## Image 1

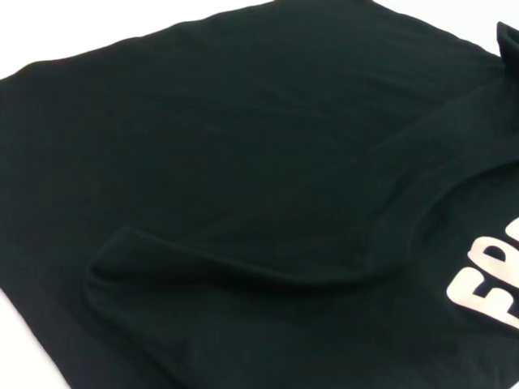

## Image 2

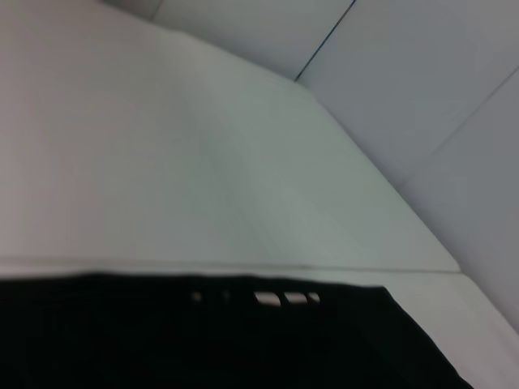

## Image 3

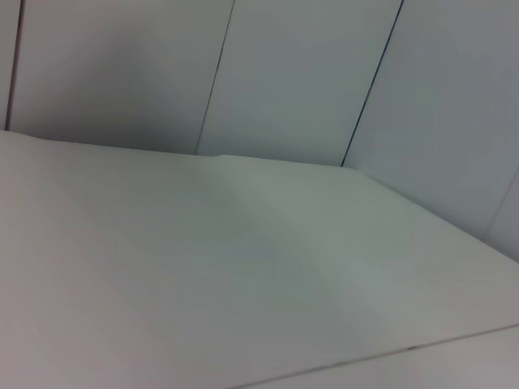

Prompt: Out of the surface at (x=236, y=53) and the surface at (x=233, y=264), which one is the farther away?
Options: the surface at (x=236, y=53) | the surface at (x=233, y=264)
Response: the surface at (x=236, y=53)

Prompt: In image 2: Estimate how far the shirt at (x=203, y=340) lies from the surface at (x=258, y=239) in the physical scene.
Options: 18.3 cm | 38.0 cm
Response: 18.3 cm

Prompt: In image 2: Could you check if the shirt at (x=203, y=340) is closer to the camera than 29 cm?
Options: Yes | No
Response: No

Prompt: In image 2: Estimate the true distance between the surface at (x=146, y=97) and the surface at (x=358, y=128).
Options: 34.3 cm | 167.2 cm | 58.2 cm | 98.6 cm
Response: 58.2 cm

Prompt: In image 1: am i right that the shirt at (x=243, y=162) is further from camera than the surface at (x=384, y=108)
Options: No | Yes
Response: No

